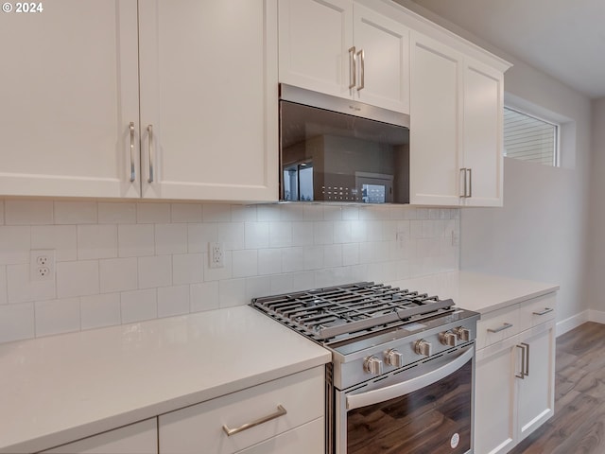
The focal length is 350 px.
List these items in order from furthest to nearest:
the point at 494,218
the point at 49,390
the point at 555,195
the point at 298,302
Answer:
the point at 555,195
the point at 494,218
the point at 298,302
the point at 49,390

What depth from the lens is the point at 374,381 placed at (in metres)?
1.16

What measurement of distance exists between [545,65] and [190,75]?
11.5ft

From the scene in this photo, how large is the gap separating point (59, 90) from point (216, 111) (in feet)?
1.46

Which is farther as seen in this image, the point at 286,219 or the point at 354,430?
the point at 286,219

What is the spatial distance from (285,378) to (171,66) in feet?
3.37

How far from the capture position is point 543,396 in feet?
6.66

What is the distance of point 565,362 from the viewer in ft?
10.3

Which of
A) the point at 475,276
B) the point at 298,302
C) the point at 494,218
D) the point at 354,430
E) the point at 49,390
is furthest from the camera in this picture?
the point at 494,218

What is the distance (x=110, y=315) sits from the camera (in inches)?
51.7

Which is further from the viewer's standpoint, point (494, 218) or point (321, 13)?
point (494, 218)

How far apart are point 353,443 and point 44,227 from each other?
4.17 ft

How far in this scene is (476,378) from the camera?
1611 mm

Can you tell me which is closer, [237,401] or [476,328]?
[237,401]

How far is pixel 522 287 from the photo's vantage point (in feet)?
6.69

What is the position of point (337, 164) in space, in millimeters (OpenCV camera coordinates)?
(143, -260, 1428)

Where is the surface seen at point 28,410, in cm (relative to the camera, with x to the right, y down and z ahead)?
(-61, 41, 77)

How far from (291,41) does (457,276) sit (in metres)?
1.84

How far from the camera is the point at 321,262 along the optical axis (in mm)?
1866

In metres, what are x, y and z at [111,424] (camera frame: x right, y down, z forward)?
(-0.42, 0.43, 0.76)

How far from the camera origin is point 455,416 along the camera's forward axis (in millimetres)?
1456

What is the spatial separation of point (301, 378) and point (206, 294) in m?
0.65

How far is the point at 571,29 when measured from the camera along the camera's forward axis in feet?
8.47
